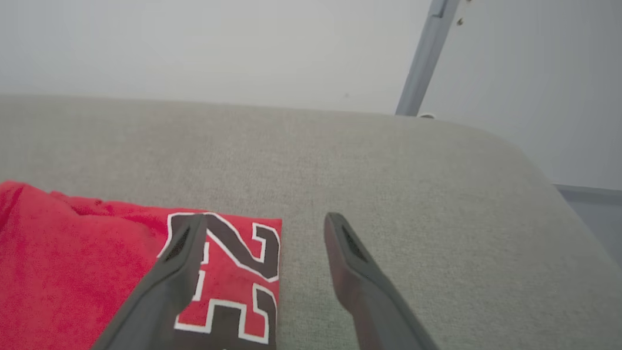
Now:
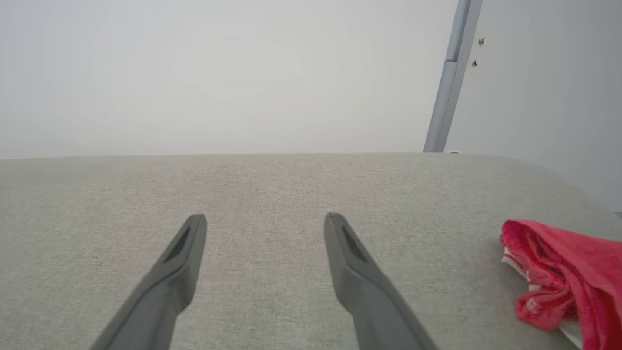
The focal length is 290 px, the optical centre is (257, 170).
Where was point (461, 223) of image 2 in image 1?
[403, 191]
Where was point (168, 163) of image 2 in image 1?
[126, 109]
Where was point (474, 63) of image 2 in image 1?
[459, 21]
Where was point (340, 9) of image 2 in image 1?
out of view
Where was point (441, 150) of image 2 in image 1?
[414, 110]
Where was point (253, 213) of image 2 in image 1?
[202, 169]
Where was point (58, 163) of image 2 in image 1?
[12, 103]
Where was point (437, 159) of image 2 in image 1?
[400, 123]
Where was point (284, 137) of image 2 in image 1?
[256, 86]
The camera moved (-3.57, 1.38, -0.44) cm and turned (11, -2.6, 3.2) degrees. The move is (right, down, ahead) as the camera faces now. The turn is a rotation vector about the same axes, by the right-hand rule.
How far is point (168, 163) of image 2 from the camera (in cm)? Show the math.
In image 1: (126, 109)
Lens distortion: small
Without the rotation = (126, 109) rotated by (-11, 2.6, -3.2) degrees = (142, 173)
Parallax in x = 142 − 168 = -26 px
Pixels from centre = 142 − 257 = -115 px
Depth = (focal length × move right − pixels from centre × move ahead) / parallax = (290 × (-3.57) − (-115) × (-0.44)) / (-26) = (-1035.3 − 50.6) / (-26) = -1085.9 / (-26) = 41.8 cm
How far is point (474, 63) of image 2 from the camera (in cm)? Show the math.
In image 1: (459, 21)
Lens distortion: too large to triangulate
Depth by eye ≈ 49.7 cm
